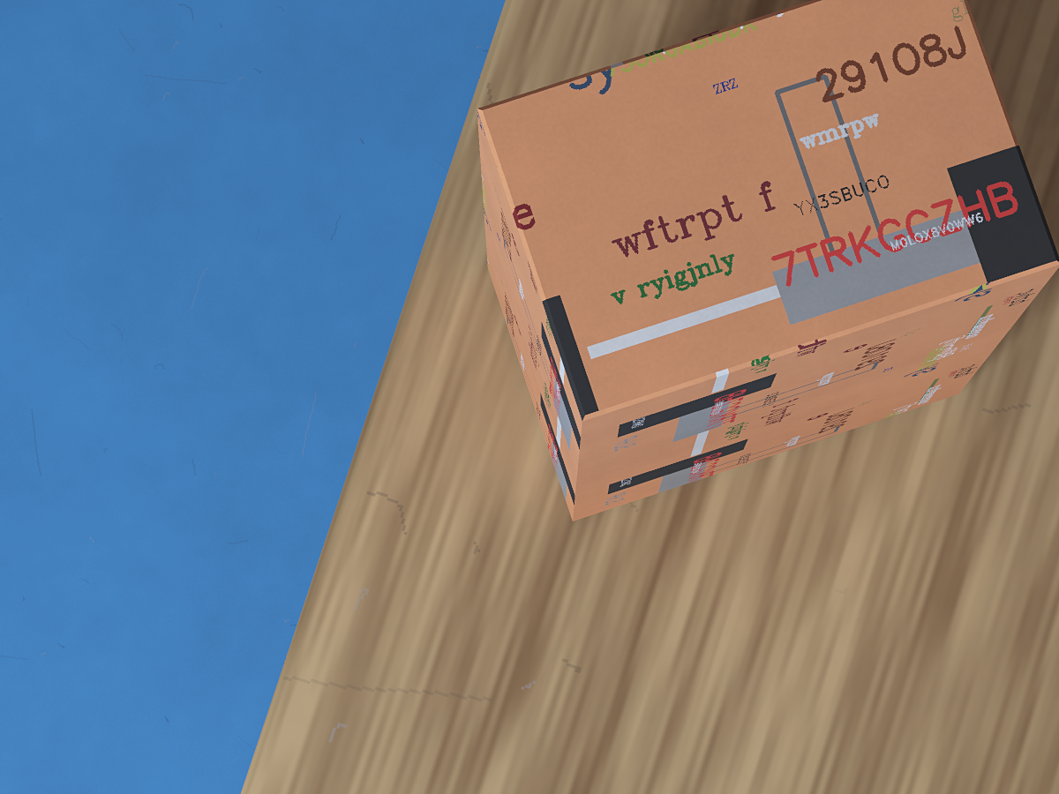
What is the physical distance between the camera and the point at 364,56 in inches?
65.25

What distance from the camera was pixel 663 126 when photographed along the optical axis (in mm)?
676

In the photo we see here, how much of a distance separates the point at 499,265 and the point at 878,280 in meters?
0.13

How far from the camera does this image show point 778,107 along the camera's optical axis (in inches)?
26.65

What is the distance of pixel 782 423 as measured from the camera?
77.9 centimetres

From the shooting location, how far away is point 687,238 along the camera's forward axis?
0.67 meters

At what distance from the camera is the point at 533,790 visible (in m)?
0.82

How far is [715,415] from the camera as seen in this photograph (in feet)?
2.38

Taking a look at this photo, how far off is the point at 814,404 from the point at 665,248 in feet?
0.33

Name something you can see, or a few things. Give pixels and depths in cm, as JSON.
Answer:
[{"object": "box", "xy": [757, 239], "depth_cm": 67.3}]

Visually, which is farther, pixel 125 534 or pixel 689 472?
pixel 125 534

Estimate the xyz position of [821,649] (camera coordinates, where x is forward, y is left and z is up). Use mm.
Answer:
(829, -66, -57)

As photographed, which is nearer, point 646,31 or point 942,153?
point 942,153

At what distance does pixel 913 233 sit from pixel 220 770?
97.9cm

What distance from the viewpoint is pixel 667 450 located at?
757mm

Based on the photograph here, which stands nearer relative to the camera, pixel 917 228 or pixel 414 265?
pixel 917 228

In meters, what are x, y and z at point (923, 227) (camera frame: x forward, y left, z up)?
(0.674, -0.072, 0.031)

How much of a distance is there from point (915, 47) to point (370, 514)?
0.687ft
